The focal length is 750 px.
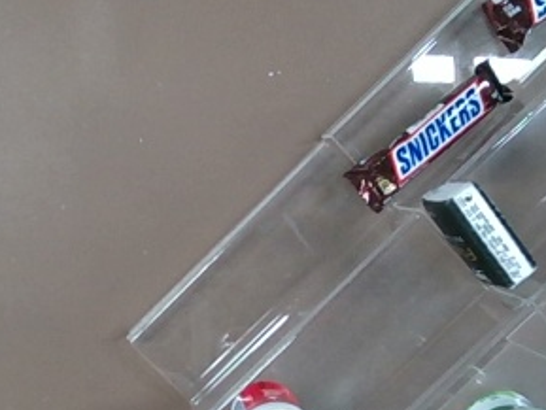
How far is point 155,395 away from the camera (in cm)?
61.4

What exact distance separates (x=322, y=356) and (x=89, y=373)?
7.66 inches

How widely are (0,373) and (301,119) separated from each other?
1.071 feet

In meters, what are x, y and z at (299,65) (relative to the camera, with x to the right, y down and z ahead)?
(0.020, -0.113, 0.625)

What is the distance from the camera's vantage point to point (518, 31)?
59.3 centimetres

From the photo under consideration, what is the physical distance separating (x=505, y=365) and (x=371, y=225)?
15.7cm

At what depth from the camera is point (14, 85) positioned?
0.596 m

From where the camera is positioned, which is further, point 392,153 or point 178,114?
point 178,114

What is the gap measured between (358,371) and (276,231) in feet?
0.446

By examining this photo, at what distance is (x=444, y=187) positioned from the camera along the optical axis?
51.1 cm

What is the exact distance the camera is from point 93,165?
1.984 ft

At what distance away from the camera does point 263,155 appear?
2.041 ft

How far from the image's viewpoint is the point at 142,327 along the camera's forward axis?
0.604 m

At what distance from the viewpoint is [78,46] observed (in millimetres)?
602

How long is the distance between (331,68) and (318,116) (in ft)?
0.128

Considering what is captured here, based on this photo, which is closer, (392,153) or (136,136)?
(392,153)

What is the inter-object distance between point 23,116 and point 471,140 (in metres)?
0.356

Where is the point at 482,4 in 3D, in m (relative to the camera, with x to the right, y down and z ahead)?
(0.161, -0.155, 0.627)

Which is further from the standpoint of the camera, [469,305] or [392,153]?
[469,305]

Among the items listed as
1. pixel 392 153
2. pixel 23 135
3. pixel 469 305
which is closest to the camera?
pixel 392 153

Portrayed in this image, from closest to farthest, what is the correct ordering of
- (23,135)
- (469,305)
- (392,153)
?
1. (392,153)
2. (23,135)
3. (469,305)

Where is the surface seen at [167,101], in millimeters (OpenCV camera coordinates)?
(-86, -84, 611)

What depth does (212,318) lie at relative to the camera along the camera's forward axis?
61.9 centimetres
